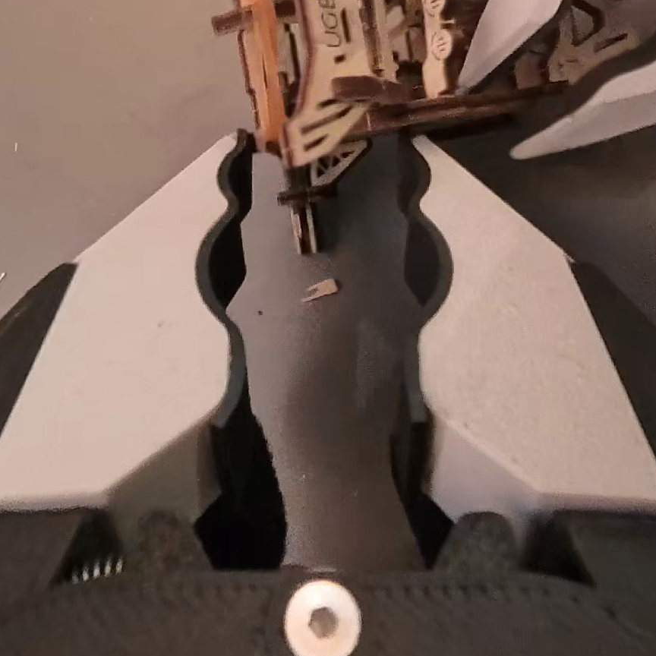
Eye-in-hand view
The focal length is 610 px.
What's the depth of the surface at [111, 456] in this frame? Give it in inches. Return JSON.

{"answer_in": 2.8}

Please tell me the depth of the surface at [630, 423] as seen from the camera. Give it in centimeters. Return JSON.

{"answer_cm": 7.3}

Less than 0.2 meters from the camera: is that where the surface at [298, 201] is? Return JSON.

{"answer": true}

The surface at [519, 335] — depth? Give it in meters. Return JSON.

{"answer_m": 0.082}

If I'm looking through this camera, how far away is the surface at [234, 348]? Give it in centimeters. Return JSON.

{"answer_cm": 8.1}

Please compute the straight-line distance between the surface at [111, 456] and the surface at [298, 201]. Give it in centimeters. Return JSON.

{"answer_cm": 9.5}

